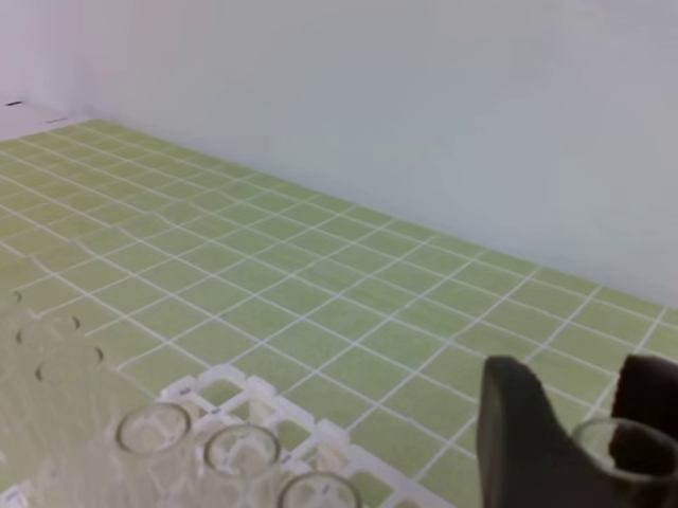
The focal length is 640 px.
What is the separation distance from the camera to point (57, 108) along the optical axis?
986mm

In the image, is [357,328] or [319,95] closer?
[357,328]

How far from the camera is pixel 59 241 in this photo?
0.56 metres

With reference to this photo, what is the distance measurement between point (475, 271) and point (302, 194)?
22.2 centimetres

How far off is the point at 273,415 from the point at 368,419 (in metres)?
0.05

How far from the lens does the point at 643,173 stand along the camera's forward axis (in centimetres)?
46.3

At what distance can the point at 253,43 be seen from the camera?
0.67m

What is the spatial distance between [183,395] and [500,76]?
1.110 feet

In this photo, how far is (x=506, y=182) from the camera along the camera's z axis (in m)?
0.54

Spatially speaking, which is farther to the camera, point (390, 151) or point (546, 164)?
point (390, 151)

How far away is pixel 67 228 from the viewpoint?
588mm

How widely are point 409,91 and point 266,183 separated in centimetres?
19.9

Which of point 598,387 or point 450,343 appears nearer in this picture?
point 598,387

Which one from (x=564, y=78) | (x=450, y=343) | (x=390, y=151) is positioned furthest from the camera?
(x=390, y=151)

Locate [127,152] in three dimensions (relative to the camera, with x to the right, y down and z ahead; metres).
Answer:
(-0.241, -0.144, 0.779)

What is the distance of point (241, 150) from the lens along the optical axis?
74.2 cm

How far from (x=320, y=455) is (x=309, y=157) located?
40.1 centimetres

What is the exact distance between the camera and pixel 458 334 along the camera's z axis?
441 millimetres

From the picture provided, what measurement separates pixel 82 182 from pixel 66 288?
234mm

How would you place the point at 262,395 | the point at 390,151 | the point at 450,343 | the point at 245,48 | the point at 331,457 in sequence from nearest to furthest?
the point at 331,457 → the point at 262,395 → the point at 450,343 → the point at 390,151 → the point at 245,48

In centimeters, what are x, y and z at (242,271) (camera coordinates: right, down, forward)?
(-6.9, -0.1, 51.7)

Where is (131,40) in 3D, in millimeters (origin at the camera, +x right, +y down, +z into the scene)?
(-241, -286, 801)

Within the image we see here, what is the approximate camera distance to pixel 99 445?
33.6 cm
